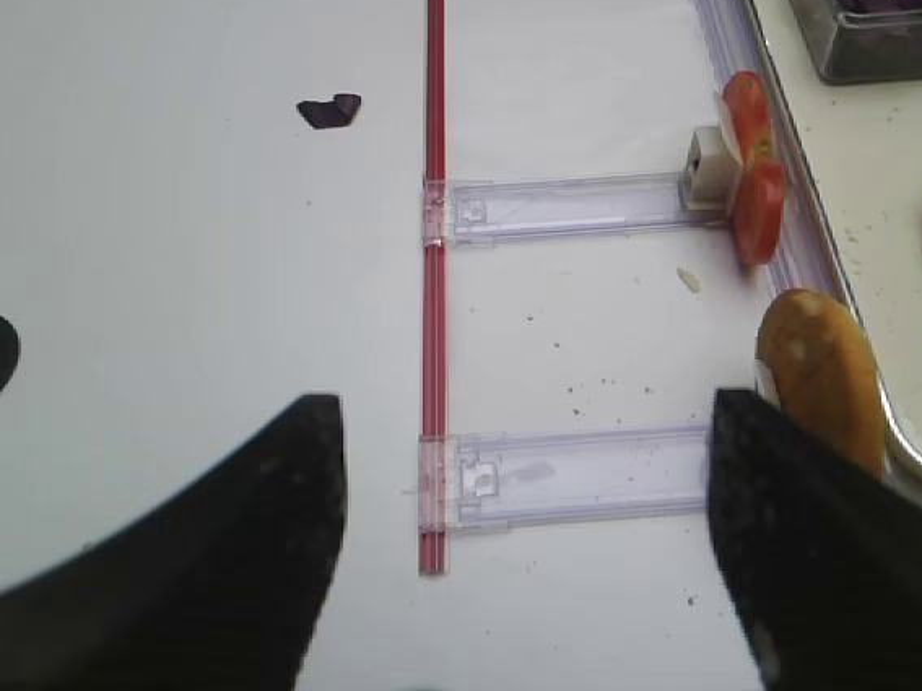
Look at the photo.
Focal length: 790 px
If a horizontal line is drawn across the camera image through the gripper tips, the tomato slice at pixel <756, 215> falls above it.
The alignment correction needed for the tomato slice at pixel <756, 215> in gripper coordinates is 10.4 centimeters right and 3.8 centimeters down.
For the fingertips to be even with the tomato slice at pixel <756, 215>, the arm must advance 23.0 centimeters.
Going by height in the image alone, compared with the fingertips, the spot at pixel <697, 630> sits lower.
